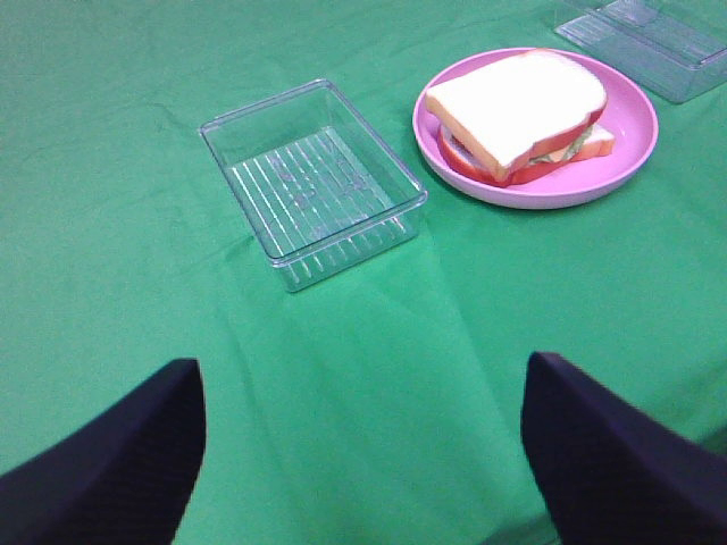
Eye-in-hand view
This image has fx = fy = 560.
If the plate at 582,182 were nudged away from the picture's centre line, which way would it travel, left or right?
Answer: right
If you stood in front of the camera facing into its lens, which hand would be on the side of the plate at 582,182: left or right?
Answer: left
